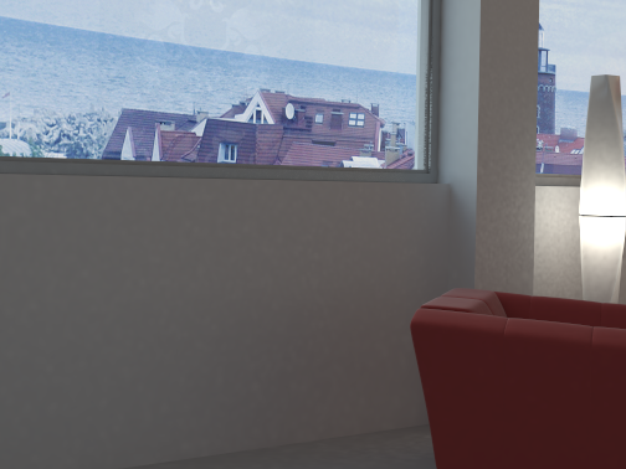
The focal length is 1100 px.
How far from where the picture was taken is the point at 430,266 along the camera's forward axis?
17.9 feet

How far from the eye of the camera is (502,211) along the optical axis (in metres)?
5.45

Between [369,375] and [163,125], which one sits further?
[369,375]

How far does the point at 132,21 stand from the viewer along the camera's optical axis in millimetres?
4677

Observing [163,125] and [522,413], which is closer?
[522,413]

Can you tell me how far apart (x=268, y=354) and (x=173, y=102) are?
1.20 metres

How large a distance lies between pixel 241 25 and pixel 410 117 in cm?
105

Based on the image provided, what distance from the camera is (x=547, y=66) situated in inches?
237

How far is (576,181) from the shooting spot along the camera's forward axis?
242 inches

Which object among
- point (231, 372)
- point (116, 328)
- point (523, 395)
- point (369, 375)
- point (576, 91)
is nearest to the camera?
point (523, 395)

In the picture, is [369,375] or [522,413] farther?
[369,375]

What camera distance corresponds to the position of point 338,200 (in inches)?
203

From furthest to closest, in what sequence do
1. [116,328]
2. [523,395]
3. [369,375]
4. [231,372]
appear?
[369,375] → [231,372] → [116,328] → [523,395]

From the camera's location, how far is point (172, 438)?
4.74 meters

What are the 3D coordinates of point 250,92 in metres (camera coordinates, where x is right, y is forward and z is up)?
(-0.28, 5.01, 0.65)

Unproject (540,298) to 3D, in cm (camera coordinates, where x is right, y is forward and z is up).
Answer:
(100, 481, -28)

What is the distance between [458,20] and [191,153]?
156 cm

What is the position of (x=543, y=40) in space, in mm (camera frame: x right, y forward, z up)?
(1275, 6002, 1076)

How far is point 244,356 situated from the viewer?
16.1 ft

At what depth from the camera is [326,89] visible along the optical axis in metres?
5.23

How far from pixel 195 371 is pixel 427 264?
1340 mm

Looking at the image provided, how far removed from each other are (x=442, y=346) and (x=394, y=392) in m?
1.48

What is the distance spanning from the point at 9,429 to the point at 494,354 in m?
1.90
